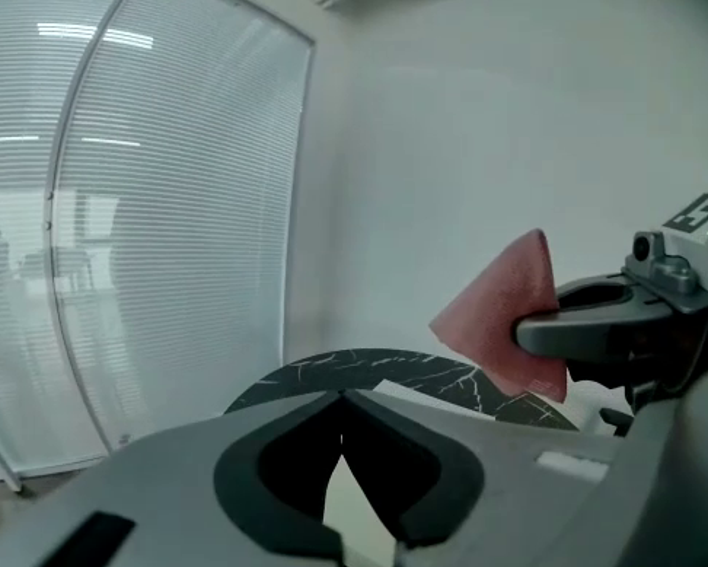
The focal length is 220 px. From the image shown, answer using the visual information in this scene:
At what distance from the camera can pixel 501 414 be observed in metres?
0.43

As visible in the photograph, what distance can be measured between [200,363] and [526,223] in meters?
1.55

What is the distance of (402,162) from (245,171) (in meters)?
0.79

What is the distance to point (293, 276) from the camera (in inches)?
49.04

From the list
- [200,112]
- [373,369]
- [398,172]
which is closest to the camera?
[373,369]

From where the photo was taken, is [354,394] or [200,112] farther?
[200,112]

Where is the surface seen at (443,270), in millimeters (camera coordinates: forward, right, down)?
(943, 399, -57)

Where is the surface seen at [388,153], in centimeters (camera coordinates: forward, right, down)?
(107.0, 18.9, -69.5)

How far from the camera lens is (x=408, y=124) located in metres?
0.98

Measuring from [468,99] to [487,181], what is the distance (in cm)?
42.4

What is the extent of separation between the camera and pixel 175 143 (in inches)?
25.47

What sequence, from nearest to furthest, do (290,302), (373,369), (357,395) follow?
(357,395) → (373,369) → (290,302)

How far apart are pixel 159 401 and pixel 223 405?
0.35 m

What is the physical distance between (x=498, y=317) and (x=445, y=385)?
0.50 m

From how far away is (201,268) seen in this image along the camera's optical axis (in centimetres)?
85.8

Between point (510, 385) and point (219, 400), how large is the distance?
4.335ft

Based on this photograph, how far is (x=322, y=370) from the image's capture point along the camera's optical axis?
1.869 feet

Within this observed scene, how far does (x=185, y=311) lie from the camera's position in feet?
2.71

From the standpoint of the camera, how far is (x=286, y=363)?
4.292 feet

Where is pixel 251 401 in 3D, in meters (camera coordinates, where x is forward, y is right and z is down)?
(0.407, -0.215, 0.252)

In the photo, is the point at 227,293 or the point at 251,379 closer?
the point at 227,293

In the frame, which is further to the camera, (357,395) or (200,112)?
(200,112)

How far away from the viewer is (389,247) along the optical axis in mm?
1111
